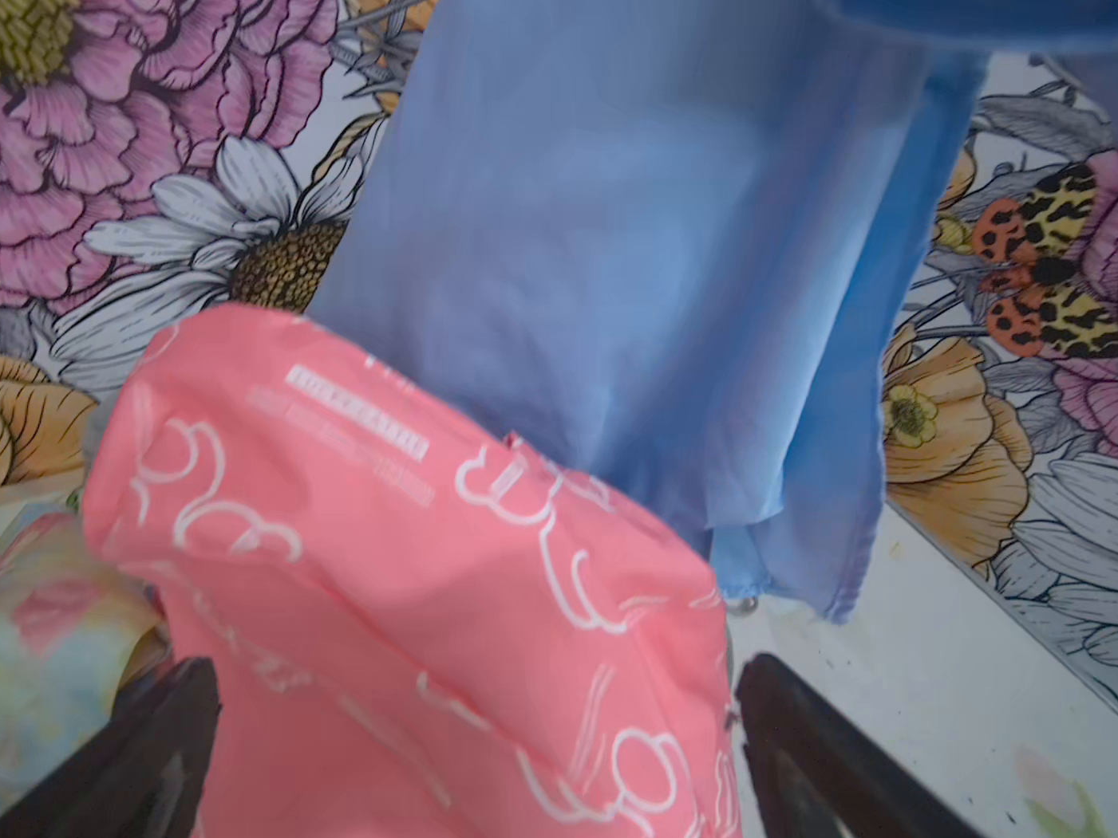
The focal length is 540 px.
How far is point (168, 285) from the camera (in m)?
0.382
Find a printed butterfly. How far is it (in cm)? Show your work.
Location: (1044, 313)
Edges: (1029, 193), (1060, 354)
Size in pixels = √((1060 - 1029)² + (354 - 193)²) = 164 px
Real size ≈ 13.8 cm
Depth = focal length · real size / size in pixels = 540 · 13.8 / 164 = 45.4 cm
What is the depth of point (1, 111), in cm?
28.3
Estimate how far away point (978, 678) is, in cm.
43.1
